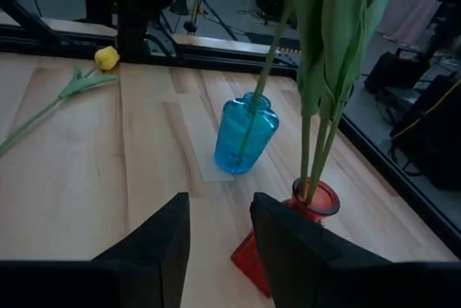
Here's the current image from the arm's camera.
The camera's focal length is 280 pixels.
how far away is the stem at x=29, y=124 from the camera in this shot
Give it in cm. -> 35.5cm
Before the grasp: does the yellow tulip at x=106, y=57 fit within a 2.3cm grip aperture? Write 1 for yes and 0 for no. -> 0
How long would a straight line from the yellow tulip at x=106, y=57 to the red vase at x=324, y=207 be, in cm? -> 42.3cm
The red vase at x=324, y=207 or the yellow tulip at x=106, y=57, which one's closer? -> The red vase
